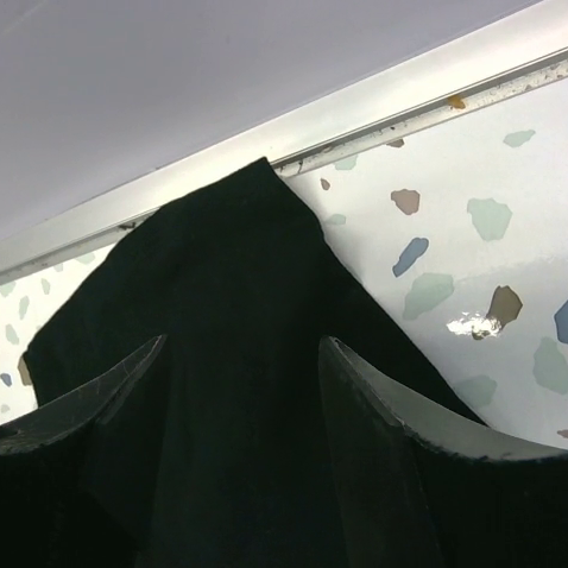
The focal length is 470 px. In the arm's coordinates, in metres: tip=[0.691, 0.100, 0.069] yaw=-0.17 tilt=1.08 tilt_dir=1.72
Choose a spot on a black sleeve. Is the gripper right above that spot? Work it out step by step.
Black sleeve: at (215, 250)
Spot straight below the gripper: (296, 348)
Offset right in the picture: about -0.037 m
Offset up in the picture: about 0.043 m
Picture right, in the arm's axes = (cos(yaw), sin(yaw)) = (cos(-0.17), sin(-0.17)) = (0.986, -0.169)
Picture up, in the arm's axes = (-sin(yaw), cos(yaw)) = (0.169, 0.986)
Move = offset right * picture right + offset up * picture up = -0.037 * (0.986, -0.169) + 0.043 * (0.169, 0.986) = (-0.029, 0.049) m
Target = tip + move = (0.691, 0.100) + (-0.029, 0.049) = (0.662, 0.149) m
Length of the move = sqrt((-0.029)^2 + 0.049^2) = 0.057 m
Lined up (within 0.02 m)? 0.057 >= 0.02, so no
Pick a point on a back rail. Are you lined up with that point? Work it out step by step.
Back rail: at (429, 89)
Spot straight below the gripper: (296, 348)
Offset right in the picture: about 0.053 m
Offset up in the picture: about 0.096 m
Picture right, in the arm's axes = (cos(yaw), sin(yaw)) = (cos(-0.17), sin(-0.17)) = (0.986, -0.169)
Picture up, in the arm's axes = (-sin(yaw), cos(yaw)) = (0.169, 0.986)
Move = offset right * picture right + offset up * picture up = 0.053 * (0.986, -0.169) + 0.096 * (0.169, 0.986) = (0.068, 0.086) m
Target = tip + move = (0.691, 0.100) + (0.068, 0.086) = (0.759, 0.186) m
Length of the move = sqrt(0.068^2 + 0.086^2) = 0.110 m
Lined up (within 0.02 m)? 0.110 >= 0.02, so no
